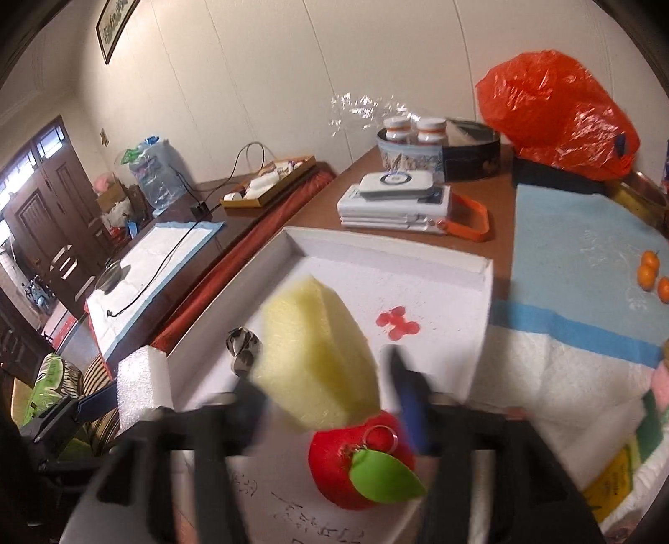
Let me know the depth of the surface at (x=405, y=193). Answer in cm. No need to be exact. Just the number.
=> 29
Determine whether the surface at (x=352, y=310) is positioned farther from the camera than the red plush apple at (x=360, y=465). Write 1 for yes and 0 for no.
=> 1
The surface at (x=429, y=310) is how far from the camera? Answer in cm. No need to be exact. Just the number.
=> 23
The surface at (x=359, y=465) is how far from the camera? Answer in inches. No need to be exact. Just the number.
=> 4
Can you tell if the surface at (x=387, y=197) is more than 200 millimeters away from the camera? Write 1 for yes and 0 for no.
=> 1
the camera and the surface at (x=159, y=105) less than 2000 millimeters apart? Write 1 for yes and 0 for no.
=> 1
